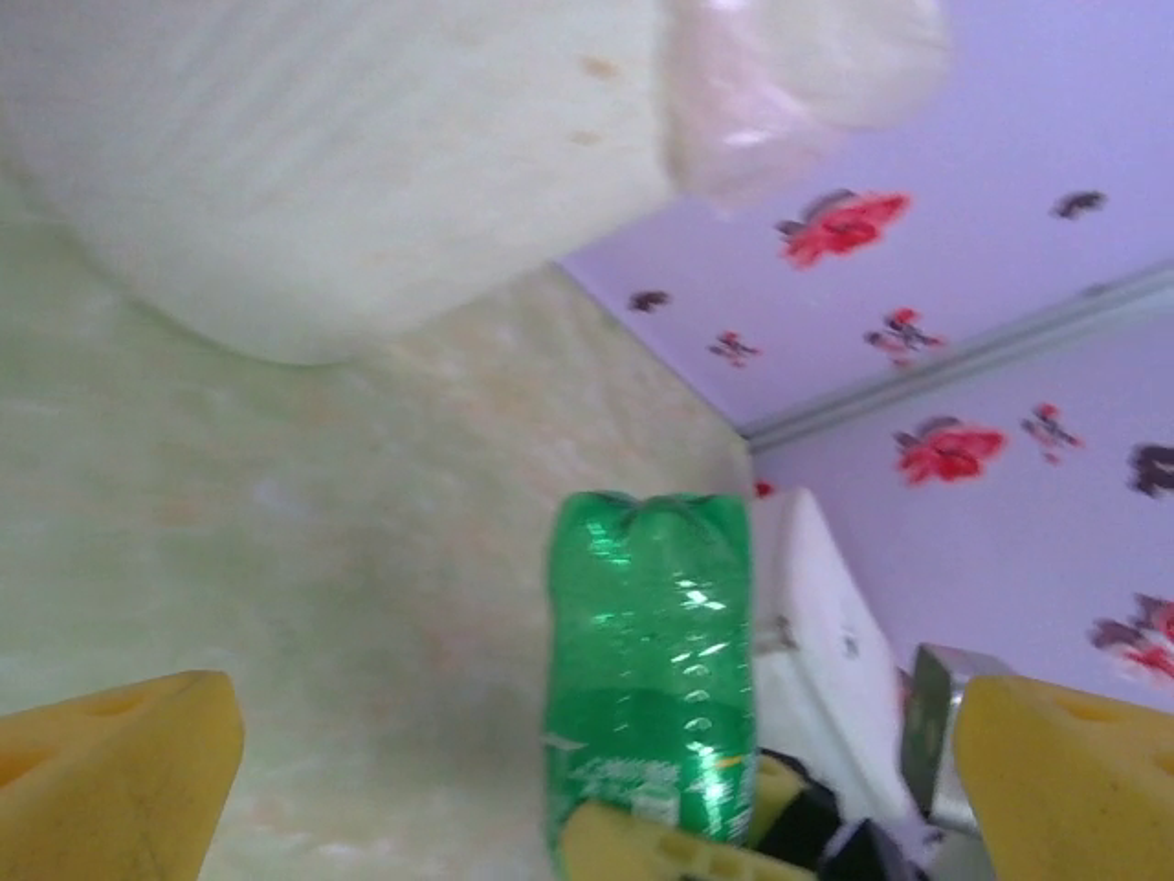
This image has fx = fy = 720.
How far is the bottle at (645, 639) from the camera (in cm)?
18.7
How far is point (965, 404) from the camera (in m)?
0.84
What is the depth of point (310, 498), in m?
0.34
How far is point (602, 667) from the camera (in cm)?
19.6
